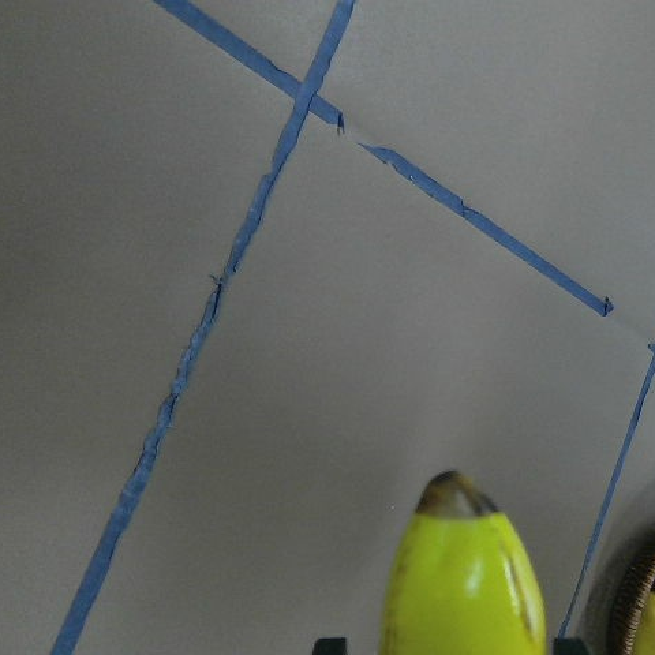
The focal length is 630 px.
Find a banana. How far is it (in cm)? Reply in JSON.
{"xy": [463, 597], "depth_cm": 14.8}
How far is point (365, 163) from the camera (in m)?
0.368
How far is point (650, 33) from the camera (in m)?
0.509
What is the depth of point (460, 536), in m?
0.164
